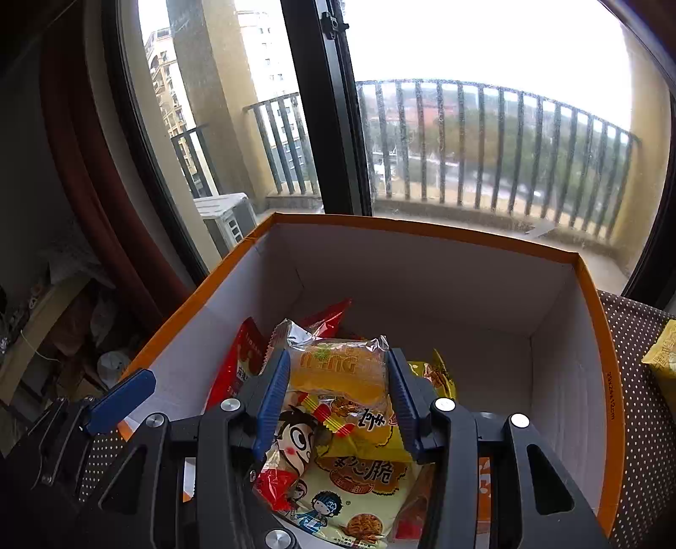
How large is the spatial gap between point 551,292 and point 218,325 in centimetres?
28.9

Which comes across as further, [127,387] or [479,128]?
[479,128]

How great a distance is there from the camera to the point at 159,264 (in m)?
0.926

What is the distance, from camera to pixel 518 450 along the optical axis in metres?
0.050

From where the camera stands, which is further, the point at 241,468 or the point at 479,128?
the point at 479,128

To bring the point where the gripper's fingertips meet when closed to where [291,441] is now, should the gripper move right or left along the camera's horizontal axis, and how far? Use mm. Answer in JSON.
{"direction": "left", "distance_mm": 28}

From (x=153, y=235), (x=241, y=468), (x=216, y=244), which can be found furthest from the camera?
(x=216, y=244)

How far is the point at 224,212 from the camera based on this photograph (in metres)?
1.288

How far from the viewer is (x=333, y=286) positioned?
28.6cm

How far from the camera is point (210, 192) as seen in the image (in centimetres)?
219.1

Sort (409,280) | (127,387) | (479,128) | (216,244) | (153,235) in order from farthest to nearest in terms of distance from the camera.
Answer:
(216,244)
(153,235)
(479,128)
(409,280)
(127,387)

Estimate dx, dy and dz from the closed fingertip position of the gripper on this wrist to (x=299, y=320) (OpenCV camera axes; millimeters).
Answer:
(-41, -2, 159)

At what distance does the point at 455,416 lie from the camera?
6.8 centimetres

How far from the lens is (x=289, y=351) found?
0.113 metres

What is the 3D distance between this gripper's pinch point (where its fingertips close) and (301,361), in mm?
25

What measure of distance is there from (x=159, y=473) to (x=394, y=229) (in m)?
0.214

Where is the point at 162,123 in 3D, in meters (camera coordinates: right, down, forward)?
(-0.704, -0.678, 0.720)

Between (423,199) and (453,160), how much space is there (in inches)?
4.46

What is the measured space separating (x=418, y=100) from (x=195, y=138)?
90.05 inches

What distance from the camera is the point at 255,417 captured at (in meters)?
0.071

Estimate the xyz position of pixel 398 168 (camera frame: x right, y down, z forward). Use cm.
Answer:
(13.1, -25.0, 48.7)

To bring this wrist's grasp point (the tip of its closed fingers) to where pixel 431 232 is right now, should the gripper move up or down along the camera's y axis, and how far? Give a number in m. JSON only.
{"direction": "up", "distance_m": 0.082}

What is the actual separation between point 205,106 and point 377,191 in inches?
84.48

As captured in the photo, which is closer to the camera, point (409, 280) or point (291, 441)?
point (291, 441)

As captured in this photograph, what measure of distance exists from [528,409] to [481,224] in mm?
434

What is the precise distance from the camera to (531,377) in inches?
7.40

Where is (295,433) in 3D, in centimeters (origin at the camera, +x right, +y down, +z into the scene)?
(-2.5, 9.1, 14.5)
